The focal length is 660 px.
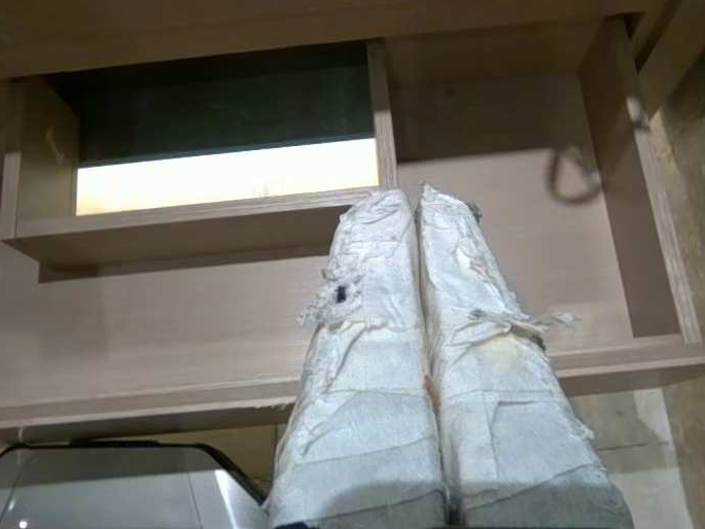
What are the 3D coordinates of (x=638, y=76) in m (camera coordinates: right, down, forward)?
(0.308, -0.202, 0.706)

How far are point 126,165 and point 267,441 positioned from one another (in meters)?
0.44

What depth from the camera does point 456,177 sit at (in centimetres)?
81.1

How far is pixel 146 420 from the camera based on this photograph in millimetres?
572

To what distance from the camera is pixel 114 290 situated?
0.79 m

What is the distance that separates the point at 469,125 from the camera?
2.723 ft

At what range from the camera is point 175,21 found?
61.2 cm

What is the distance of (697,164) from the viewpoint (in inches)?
31.43

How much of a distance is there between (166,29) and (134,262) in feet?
0.96

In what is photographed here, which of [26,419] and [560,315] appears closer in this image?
[26,419]

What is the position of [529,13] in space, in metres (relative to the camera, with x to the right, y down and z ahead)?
(0.177, -0.251, 0.657)

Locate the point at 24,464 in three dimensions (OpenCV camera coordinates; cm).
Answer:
(-37.1, 22.6, 74.9)

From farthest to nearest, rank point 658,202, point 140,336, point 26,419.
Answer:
point 140,336
point 658,202
point 26,419

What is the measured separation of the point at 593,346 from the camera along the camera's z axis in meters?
0.74

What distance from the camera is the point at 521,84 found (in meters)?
0.84

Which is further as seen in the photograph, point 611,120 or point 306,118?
point 306,118

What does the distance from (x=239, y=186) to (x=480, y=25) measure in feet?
1.19

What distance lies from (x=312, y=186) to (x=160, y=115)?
0.24m

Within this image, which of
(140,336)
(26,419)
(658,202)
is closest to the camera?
(26,419)

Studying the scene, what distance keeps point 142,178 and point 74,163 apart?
86 mm

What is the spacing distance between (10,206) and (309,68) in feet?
1.38

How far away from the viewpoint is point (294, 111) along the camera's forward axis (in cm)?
88.8

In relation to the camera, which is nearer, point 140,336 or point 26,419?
point 26,419
